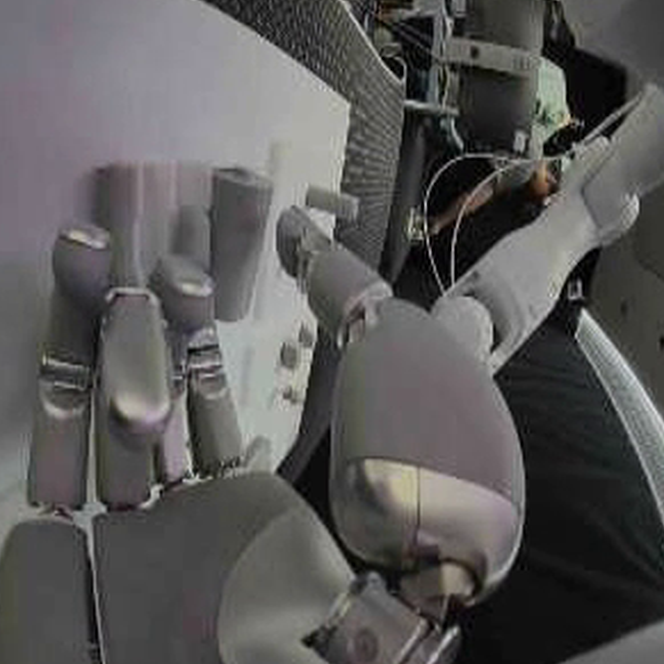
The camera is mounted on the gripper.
more distant of the surface at (23,384) / the surface at (144,144) ... The surface at (144,144)
the surface at (263,112) z distance from camera ... 6.7 inches
sensor-to-surface at (128,42) distance ... 3.1 inches
the surface at (28,279) camera range ... 2.7 inches
